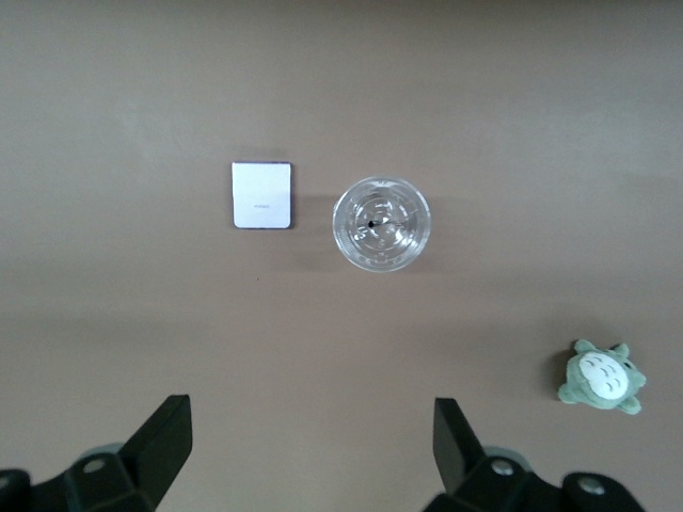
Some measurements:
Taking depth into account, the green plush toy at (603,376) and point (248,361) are 19.0 inches apart.
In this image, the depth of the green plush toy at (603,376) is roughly 21.2 inches.
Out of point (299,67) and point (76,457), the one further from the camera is point (76,457).
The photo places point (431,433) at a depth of 24.4 inches.
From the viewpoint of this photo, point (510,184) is 21.8 inches away.
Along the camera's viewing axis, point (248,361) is 23.5 inches out.
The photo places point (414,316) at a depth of 23.1 inches.
